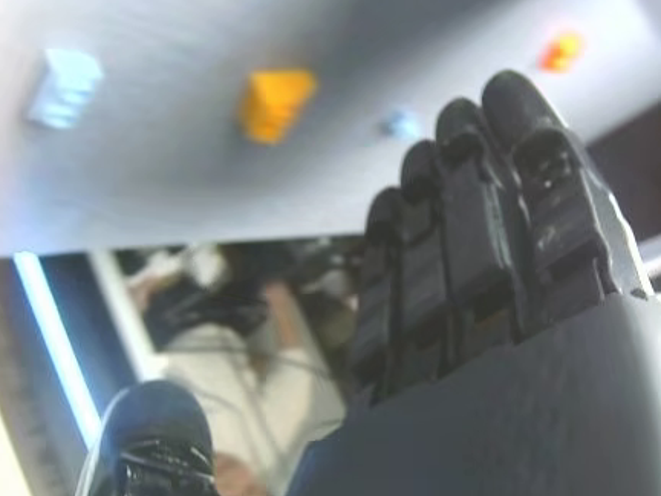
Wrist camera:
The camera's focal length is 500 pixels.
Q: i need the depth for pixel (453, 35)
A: It's 30 cm away.
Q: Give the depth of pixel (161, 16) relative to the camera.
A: Roughly 21 cm.
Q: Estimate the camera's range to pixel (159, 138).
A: Pixel (159, 138) sits about 28 cm away.
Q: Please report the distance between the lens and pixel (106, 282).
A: Pixel (106, 282) sits about 61 cm away.
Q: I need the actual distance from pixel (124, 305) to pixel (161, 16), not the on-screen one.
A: The distance is about 46 cm.
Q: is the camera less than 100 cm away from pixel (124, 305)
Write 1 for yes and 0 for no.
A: 1
